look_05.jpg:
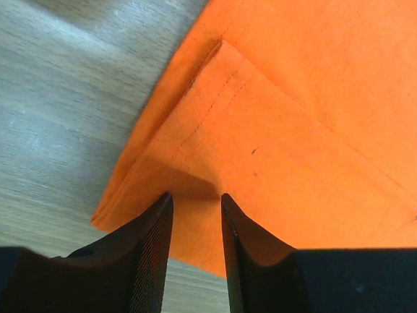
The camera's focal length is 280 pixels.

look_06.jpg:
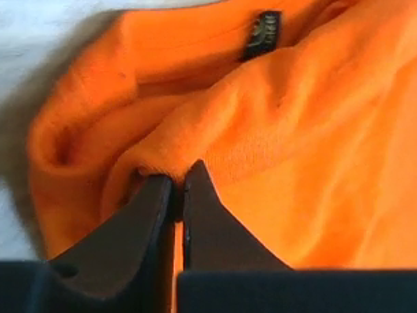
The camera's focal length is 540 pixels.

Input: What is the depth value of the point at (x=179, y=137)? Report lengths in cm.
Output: about 14.7 cm
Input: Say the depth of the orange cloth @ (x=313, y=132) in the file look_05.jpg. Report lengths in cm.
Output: about 15.9 cm
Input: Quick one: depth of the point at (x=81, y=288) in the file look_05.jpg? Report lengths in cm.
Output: about 4.8 cm
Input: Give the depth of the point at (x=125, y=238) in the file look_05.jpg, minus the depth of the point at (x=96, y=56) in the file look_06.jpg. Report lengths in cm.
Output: -7.0 cm
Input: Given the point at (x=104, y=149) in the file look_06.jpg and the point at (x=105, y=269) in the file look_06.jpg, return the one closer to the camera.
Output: the point at (x=105, y=269) in the file look_06.jpg
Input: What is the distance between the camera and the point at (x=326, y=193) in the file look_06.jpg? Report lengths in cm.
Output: about 22.8 cm
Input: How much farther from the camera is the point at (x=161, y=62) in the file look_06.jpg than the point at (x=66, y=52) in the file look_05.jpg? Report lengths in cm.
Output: 5.5 cm
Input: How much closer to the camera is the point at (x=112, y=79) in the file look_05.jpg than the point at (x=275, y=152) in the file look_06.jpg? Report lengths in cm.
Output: 5.1 cm
